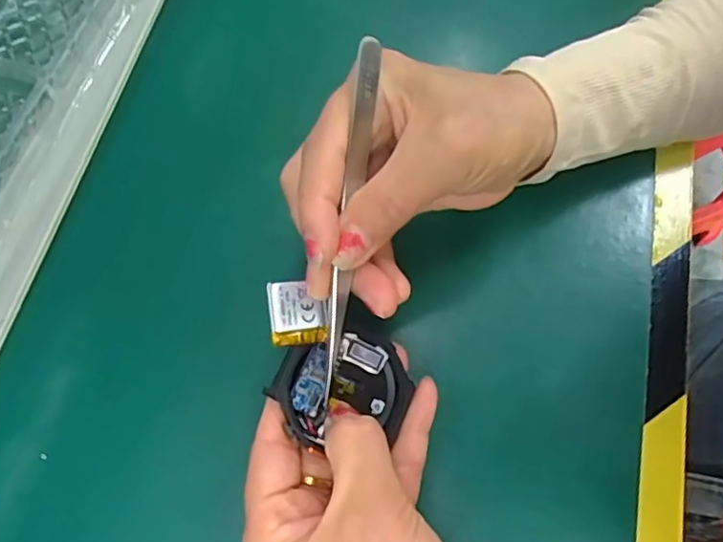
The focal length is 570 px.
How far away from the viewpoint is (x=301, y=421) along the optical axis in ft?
0.684

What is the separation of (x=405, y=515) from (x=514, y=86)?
6.22 inches

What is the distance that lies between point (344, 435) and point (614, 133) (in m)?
0.171

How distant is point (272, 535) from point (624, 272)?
0.195m

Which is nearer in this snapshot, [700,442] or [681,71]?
[681,71]

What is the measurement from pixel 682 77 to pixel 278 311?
0.654ft

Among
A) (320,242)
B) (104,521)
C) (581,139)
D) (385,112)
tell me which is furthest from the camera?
(104,521)

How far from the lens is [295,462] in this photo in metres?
0.205

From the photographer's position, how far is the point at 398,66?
0.206m

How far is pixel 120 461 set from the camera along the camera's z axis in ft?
1.102

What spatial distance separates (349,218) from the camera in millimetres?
193

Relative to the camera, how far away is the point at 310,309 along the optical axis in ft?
0.686

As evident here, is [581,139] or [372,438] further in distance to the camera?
[581,139]

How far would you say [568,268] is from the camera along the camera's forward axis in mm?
273

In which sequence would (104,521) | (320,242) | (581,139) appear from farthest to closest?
(104,521) > (581,139) > (320,242)

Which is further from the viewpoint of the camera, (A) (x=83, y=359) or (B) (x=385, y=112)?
(A) (x=83, y=359)

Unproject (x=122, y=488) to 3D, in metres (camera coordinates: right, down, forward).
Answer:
(-0.137, 0.125, 0.330)

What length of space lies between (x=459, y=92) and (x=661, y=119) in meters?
0.110

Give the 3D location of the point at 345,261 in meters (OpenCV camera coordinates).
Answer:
(-0.005, -0.003, 0.193)

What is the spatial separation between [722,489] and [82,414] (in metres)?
0.370

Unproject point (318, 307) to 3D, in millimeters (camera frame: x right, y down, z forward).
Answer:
(-16, 13, 210)

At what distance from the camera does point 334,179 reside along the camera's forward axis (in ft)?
0.621

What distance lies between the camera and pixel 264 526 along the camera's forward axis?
184 mm
